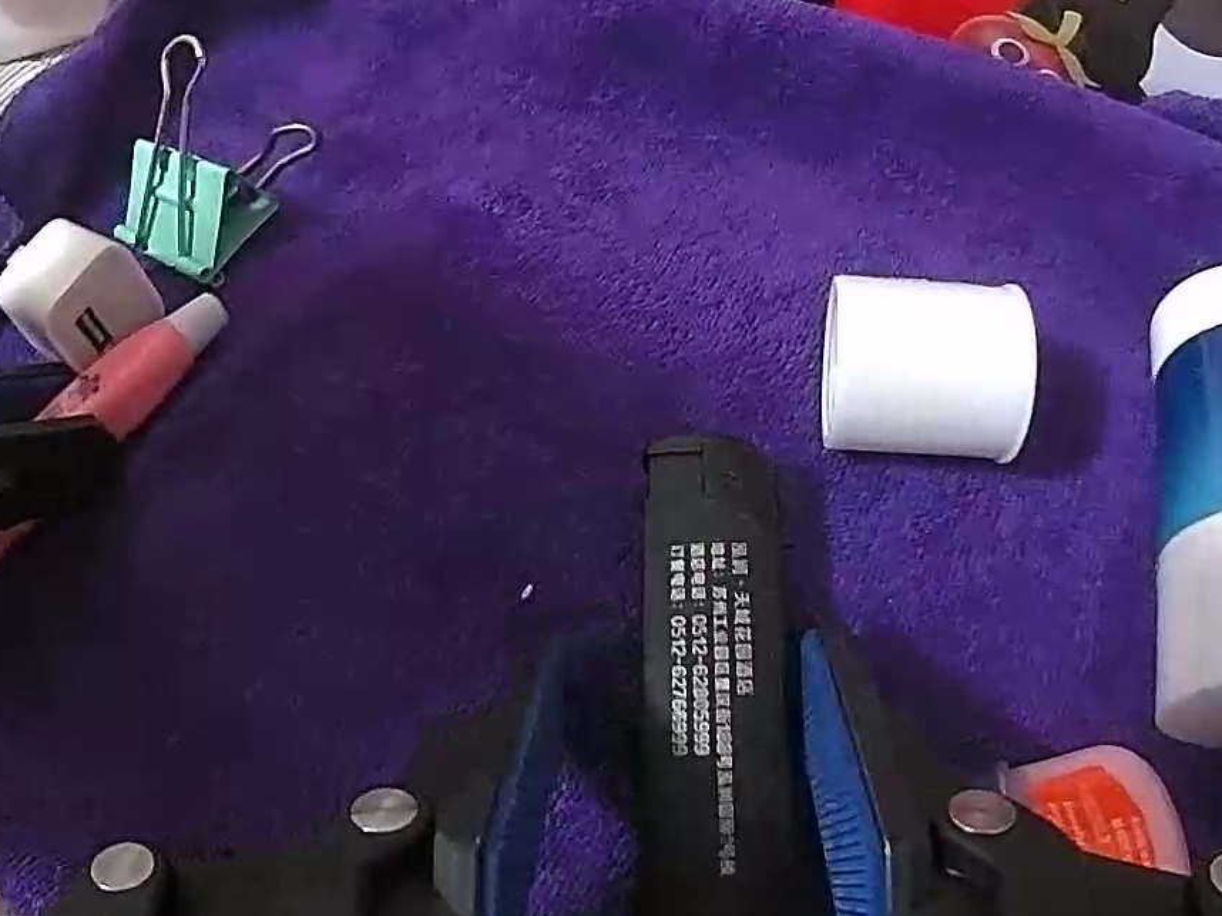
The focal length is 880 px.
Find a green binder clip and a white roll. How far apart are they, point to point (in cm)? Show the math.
Green binder clip: at (192, 208), depth ≈ 17.2 cm
White roll: at (929, 369), depth ≈ 12.8 cm
Offset in the image plane ≈ 15.3 cm
Depth offset = 17.2 - 12.8 = 4.4 cm
Straight-line distance = √(offset in the image plane² + depth offset²) = √(15.3² + 4.4²) = 15.9 cm
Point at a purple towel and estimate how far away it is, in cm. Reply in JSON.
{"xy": [580, 201], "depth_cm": 18.1}
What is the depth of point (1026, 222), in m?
0.163
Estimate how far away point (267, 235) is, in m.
0.183
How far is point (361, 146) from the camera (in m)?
0.198
